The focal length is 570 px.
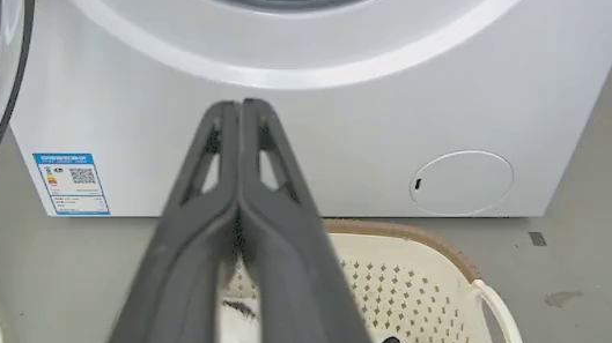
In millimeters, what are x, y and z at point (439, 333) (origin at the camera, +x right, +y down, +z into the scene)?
(119, 146, 555)

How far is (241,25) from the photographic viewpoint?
51.8cm

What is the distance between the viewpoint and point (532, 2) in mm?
490

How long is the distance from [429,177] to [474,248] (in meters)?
0.126

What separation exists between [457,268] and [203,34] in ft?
1.027

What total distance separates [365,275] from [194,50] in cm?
27.3

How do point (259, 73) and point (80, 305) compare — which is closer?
point (259, 73)

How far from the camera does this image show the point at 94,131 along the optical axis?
586mm

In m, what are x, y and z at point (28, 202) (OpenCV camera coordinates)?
(-0.373, 0.044, 0.742)

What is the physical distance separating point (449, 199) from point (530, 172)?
3.66 inches

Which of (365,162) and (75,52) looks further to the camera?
(365,162)

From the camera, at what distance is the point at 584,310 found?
0.669m

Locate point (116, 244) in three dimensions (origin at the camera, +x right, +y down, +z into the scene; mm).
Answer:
(-236, 90, 702)

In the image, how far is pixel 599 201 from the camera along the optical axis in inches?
30.47

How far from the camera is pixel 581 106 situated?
0.582 metres

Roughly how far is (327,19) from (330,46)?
0.030 metres

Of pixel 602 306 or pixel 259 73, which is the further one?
pixel 602 306

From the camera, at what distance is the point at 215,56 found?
0.540m

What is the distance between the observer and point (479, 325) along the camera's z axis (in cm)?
49.6

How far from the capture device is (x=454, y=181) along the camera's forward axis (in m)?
0.661

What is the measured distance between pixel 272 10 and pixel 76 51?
0.190 metres
